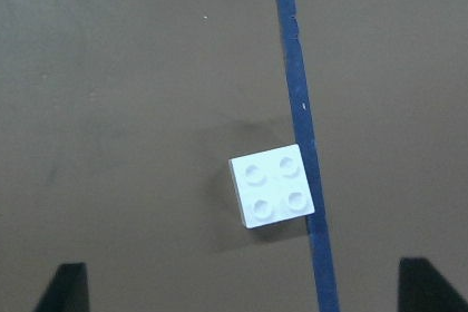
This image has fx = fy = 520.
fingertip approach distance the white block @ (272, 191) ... 2.9 inches.
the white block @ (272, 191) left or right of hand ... Right.
